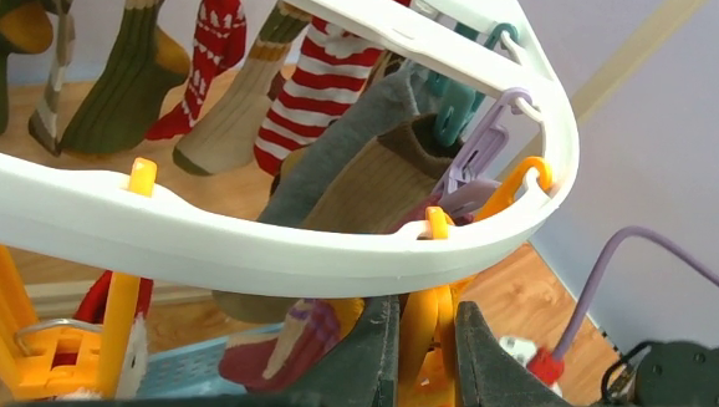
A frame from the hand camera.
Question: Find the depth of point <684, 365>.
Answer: It's about 11.6in away.

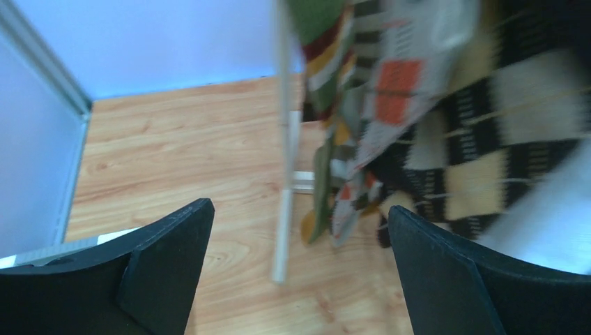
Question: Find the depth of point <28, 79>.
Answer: It's about 17.3in away.

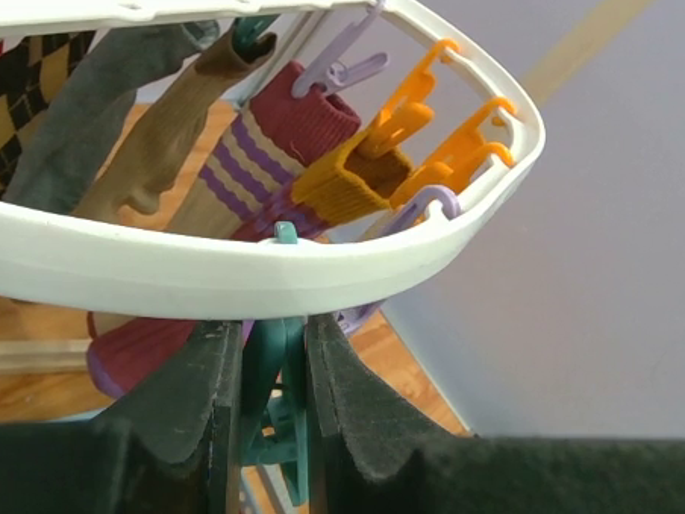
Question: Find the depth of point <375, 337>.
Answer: It's about 36.7in away.

